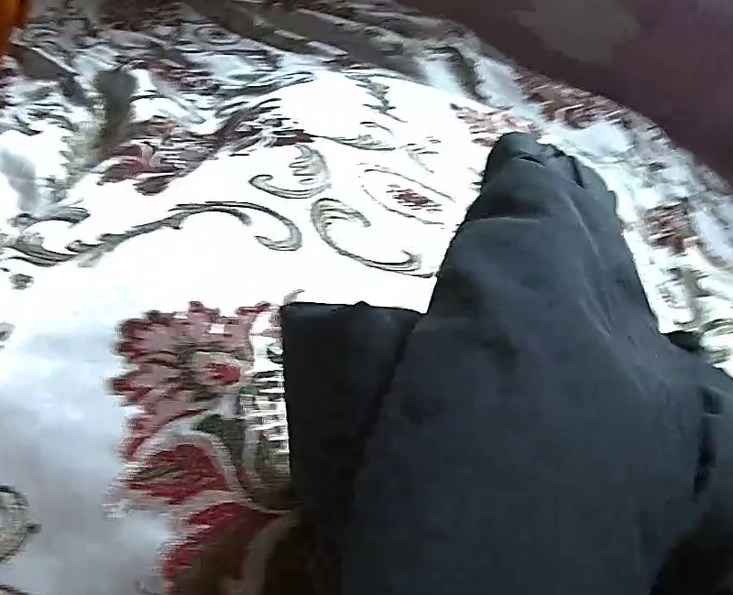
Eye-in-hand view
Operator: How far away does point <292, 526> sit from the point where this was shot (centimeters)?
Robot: Approximately 16.0 cm
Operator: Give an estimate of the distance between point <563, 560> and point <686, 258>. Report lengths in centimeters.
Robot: Approximately 58.9 cm
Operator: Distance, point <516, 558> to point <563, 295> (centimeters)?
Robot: Approximately 6.0 cm
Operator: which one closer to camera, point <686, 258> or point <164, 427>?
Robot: Point <164, 427>
